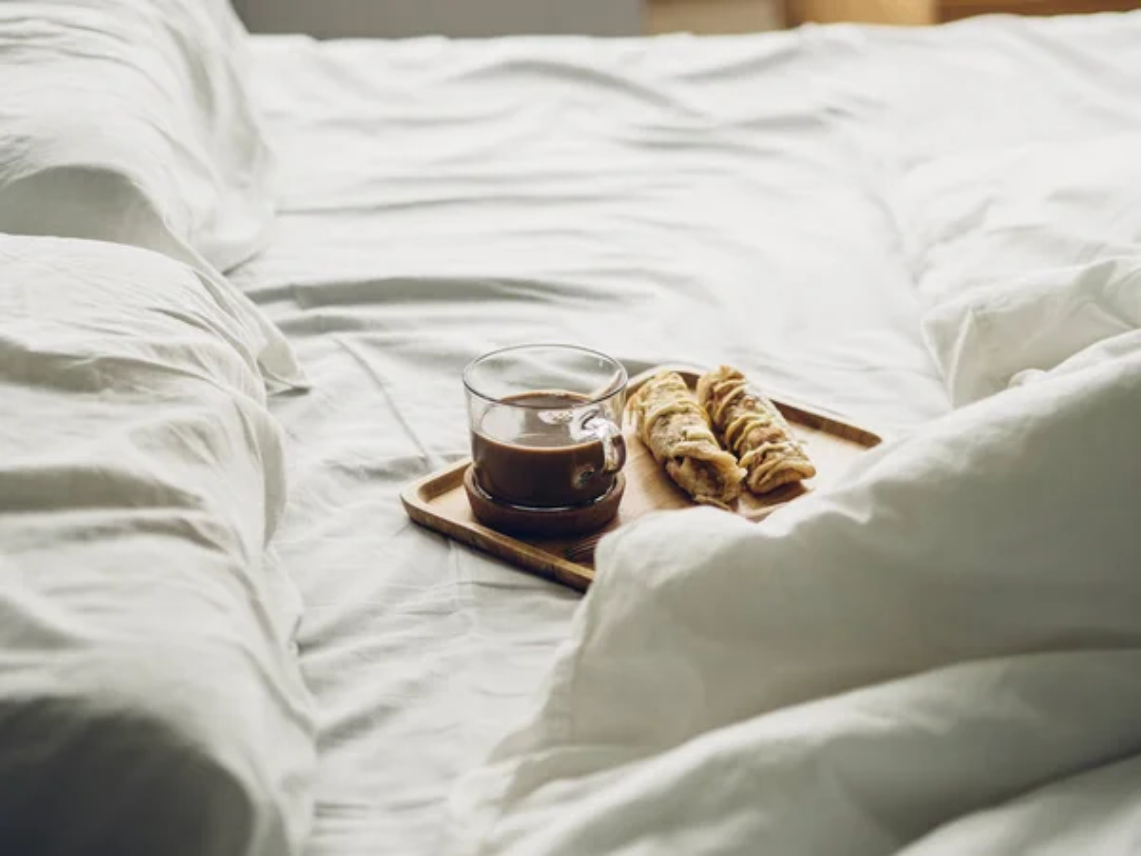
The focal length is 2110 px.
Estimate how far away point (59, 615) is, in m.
0.853
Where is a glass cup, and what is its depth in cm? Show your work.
Pixel: (546, 425)
Edges: (529, 345), (563, 508)
Size in pixels = sqrt((563 - 529)**2 + (508 - 345)**2) = 167 px
Physical size ~ 8.8 cm
Distance = focal length * physical size / size in pixels = 2110 * 8.8 / 167 = 111.2 cm
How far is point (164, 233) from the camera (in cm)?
125.4
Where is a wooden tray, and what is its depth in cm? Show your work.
Pixel: (638, 499)
Edges: (417, 522), (881, 438)
Size in pixels = sqrt((881 - 417)**2 + (522 - 438)**2) = 472 px
Physical size ~ 25.9 cm
Distance = focal length * physical size / size in pixels = 2110 * 25.9 / 472 = 115.8 cm
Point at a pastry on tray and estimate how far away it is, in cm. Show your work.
Pixel: (685, 440)
Edges: (645, 383), (727, 506)
Size in pixels = sqrt((727 - 645)**2 + (506 - 383)**2) = 148 px
Physical size ~ 8.2 cm
Distance = focal length * physical size / size in pixels = 2110 * 8.2 / 148 = 116.9 cm
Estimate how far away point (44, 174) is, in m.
1.222
